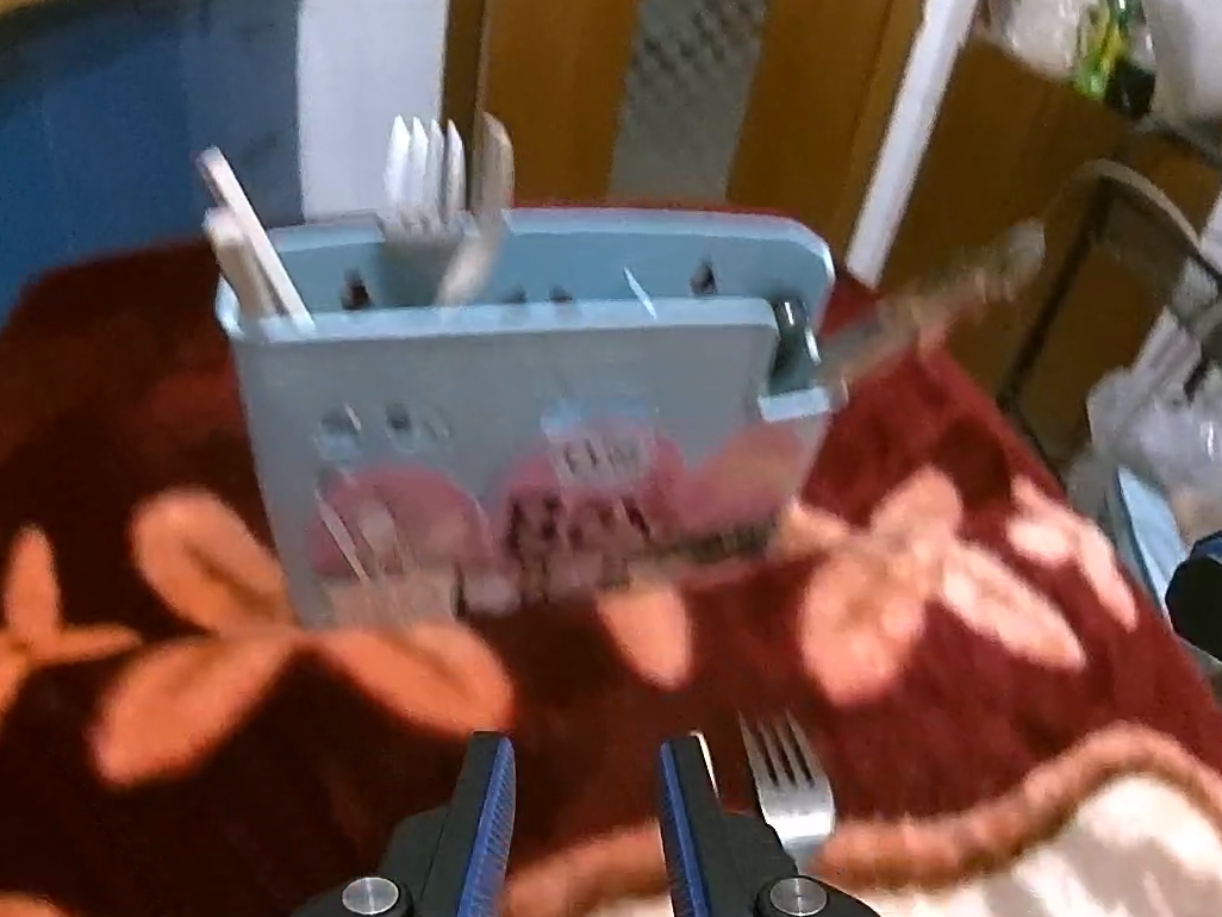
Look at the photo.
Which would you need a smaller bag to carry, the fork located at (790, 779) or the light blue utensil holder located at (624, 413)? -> The fork
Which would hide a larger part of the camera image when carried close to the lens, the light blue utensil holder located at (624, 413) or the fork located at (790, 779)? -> The light blue utensil holder
